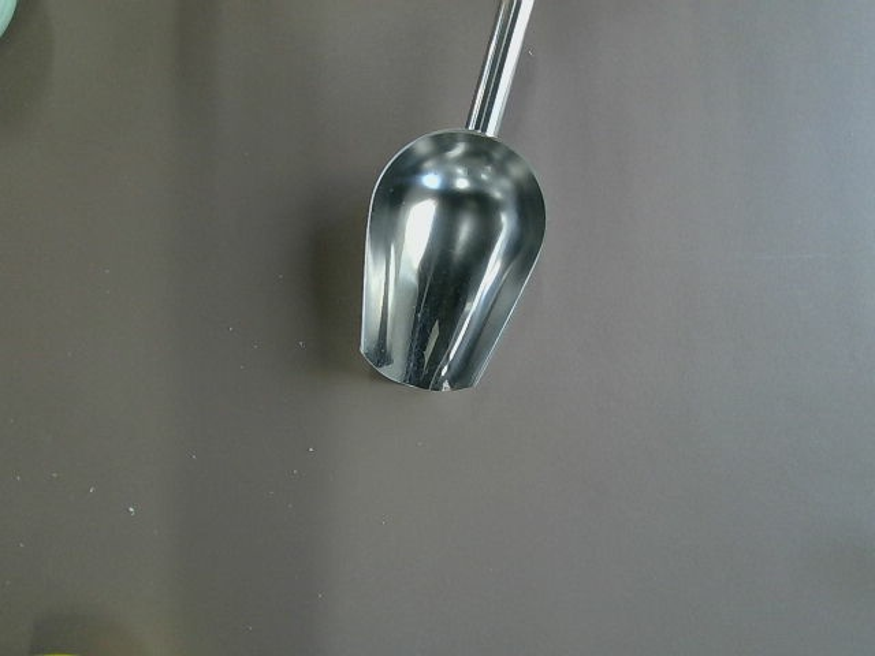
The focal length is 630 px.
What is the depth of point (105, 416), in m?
0.38
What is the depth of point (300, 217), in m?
0.38
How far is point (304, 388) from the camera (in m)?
0.38
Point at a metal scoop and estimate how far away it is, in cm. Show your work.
Pixel: (457, 204)
Edges: (376, 184), (543, 201)
Size in the image = √((543 - 376)² + (201 - 184)²) = 168 px
True size ≈ 9.0 cm
Depth = focal length × true size / size in the image = 630 × 9.0 / 168 = 33.8 cm
